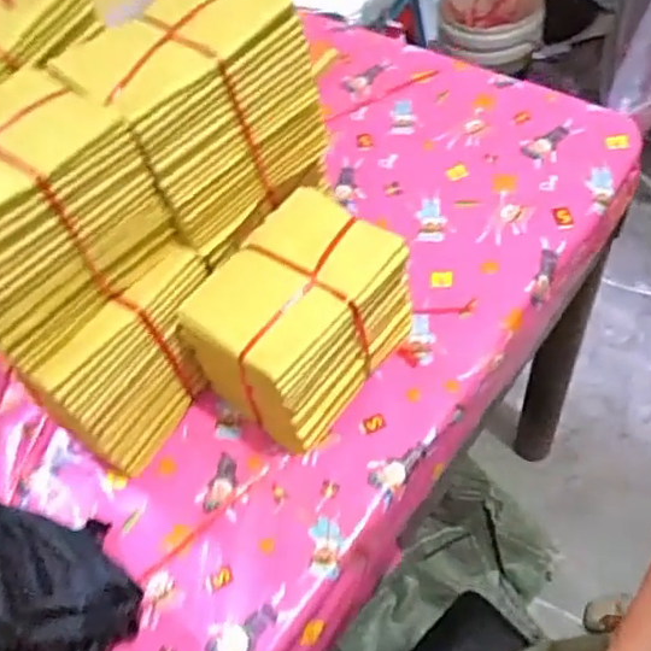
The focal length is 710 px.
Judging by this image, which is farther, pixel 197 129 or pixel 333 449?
pixel 333 449

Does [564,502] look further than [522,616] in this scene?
Yes

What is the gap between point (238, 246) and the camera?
635mm

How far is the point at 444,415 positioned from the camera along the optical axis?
0.63 meters

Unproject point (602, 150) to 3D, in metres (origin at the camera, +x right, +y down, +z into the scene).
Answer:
(0.297, -0.188, 0.772)

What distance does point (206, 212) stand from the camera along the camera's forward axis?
1.912ft

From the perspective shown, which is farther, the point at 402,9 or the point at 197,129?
the point at 402,9

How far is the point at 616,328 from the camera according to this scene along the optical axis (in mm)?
1477

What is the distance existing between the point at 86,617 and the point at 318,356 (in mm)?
254

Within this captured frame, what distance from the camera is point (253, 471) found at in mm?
630

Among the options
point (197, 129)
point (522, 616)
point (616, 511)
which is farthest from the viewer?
point (616, 511)

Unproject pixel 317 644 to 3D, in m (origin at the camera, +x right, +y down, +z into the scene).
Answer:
(-0.007, 0.265, 0.589)

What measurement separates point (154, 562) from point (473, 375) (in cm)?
32.5

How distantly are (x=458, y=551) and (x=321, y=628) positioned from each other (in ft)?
2.35

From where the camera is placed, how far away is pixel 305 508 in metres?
0.60

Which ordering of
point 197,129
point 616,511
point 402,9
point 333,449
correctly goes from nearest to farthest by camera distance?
point 197,129
point 333,449
point 616,511
point 402,9

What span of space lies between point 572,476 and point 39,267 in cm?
112.2

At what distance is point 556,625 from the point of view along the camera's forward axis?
3.908ft

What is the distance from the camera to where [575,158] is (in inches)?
30.26

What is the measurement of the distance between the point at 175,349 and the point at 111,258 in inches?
4.17

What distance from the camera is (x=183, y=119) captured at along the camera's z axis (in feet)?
1.72

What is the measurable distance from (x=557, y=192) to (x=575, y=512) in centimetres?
76.9

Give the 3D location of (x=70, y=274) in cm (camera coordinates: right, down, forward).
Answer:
(-18.9, -3.8, 52.3)
